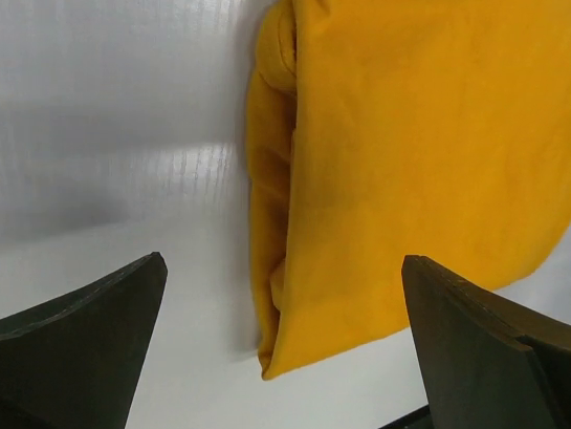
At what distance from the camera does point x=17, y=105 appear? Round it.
13 centimetres.
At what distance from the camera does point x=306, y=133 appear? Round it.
16 centimetres.
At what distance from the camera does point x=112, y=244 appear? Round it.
17 centimetres.
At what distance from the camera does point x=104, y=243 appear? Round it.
17 centimetres.
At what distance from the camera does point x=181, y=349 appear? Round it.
22 centimetres.
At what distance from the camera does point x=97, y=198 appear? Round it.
16 centimetres.
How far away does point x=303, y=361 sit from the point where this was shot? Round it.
23 centimetres.
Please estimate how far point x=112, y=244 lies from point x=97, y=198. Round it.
2 centimetres.
